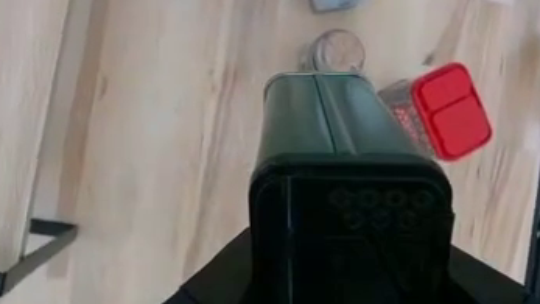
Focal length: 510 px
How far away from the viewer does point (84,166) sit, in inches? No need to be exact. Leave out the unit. 16
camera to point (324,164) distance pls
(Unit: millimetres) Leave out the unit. 75
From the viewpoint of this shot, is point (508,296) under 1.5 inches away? No.
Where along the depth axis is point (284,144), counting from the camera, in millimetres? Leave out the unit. 83
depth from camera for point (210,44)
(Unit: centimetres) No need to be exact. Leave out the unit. 42
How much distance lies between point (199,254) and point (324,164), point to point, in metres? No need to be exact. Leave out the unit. 0.35
